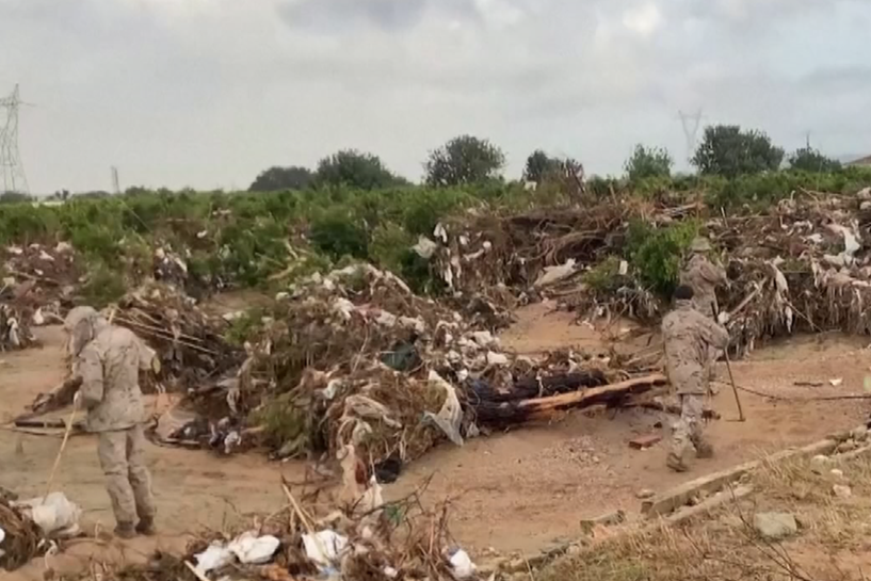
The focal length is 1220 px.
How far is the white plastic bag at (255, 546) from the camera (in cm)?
422.3
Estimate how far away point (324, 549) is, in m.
4.238
